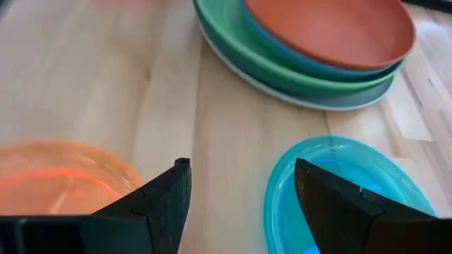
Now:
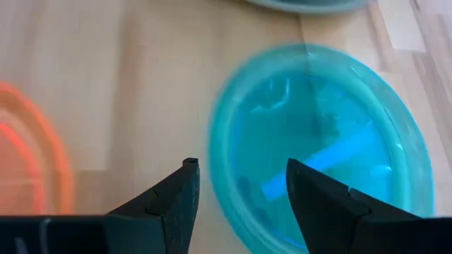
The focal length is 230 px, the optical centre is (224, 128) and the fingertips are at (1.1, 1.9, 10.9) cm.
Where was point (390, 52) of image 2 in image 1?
[402, 141]
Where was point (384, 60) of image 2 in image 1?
[397, 148]
